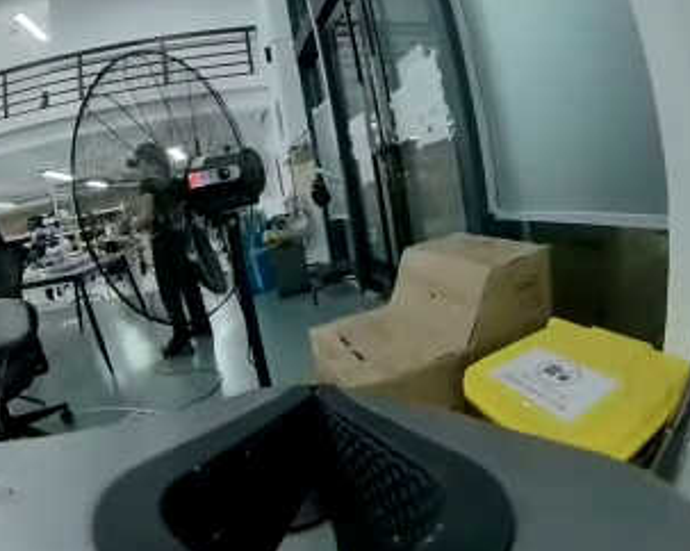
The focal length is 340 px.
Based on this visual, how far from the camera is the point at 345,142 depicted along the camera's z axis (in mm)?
2801

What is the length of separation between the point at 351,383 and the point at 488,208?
1015 mm

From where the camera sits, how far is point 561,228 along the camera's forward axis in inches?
54.06

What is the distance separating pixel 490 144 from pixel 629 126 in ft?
2.083

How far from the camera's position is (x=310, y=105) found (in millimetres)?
3492

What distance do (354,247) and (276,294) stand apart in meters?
1.006

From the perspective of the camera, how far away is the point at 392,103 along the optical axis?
6.460ft

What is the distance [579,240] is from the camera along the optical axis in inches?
51.59

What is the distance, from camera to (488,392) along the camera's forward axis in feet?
2.186

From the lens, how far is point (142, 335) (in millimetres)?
2782

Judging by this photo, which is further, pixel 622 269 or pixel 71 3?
pixel 71 3

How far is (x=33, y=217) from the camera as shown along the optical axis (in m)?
3.377

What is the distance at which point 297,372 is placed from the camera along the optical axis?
1.979m

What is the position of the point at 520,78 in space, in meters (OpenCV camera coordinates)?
(0.684, -0.726, 1.103)

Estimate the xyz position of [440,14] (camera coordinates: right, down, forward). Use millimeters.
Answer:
(444, -1127, 1226)

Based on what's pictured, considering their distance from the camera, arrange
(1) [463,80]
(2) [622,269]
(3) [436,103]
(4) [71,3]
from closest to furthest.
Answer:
(2) [622,269] → (1) [463,80] → (3) [436,103] → (4) [71,3]

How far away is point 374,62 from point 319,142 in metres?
1.525

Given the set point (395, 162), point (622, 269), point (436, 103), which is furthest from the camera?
point (395, 162)

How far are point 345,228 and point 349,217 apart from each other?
1.738 feet

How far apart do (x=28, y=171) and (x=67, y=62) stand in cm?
156.6

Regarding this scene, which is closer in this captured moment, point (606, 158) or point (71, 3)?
point (606, 158)

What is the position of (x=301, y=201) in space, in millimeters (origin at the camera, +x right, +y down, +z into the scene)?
(-471, -806, 3655)

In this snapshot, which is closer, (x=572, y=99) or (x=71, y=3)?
(x=572, y=99)
